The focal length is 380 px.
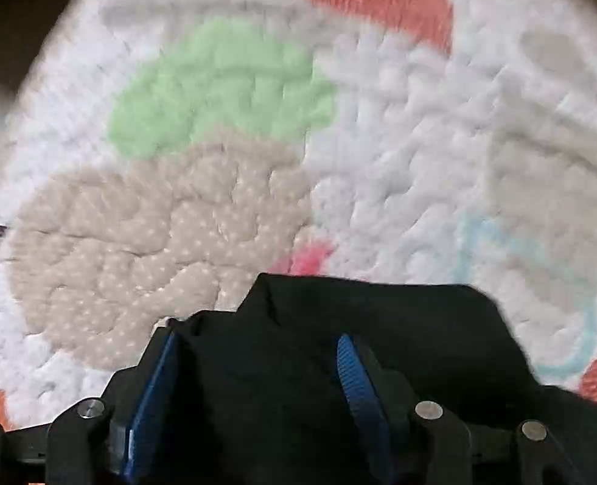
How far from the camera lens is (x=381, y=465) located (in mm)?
70

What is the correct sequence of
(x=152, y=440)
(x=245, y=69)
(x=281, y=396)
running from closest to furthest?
1. (x=152, y=440)
2. (x=281, y=396)
3. (x=245, y=69)

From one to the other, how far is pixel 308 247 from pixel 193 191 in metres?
0.05

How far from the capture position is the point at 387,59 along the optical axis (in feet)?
0.55

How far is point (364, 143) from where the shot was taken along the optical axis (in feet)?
0.52

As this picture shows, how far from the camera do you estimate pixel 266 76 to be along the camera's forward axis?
0.530 feet

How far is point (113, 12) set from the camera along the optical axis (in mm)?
178

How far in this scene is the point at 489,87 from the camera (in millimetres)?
170

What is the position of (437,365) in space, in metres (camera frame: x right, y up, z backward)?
(0.052, -0.045, -0.127)

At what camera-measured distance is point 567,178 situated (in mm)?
164

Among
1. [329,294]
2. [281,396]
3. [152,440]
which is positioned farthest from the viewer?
[329,294]

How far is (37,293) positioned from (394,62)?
201 mm

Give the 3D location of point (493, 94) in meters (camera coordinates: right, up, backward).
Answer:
(0.106, 0.077, -0.169)

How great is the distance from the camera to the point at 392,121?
0.529ft

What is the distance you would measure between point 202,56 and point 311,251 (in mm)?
109

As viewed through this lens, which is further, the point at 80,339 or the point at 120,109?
the point at 120,109

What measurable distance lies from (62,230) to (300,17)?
15.7 centimetres

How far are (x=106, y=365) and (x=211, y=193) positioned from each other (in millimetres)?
81

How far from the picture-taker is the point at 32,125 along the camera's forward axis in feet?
0.55

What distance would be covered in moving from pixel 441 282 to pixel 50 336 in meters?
0.17

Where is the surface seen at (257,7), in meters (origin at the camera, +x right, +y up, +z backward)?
(-0.019, 0.125, -0.171)

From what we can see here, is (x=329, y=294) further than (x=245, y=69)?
No

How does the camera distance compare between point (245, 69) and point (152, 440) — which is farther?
point (245, 69)
